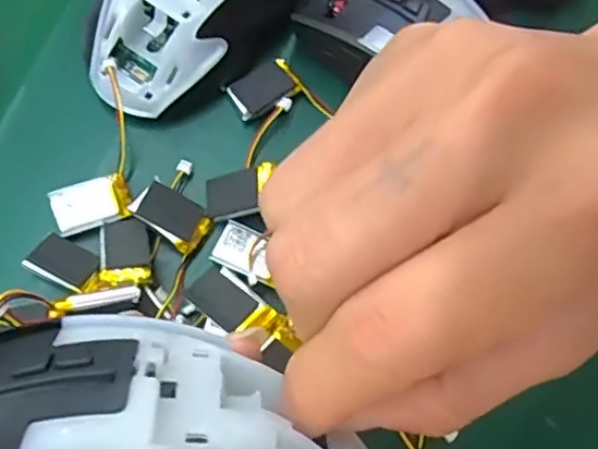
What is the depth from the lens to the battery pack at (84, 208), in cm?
26.9
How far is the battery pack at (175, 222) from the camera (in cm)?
26.7
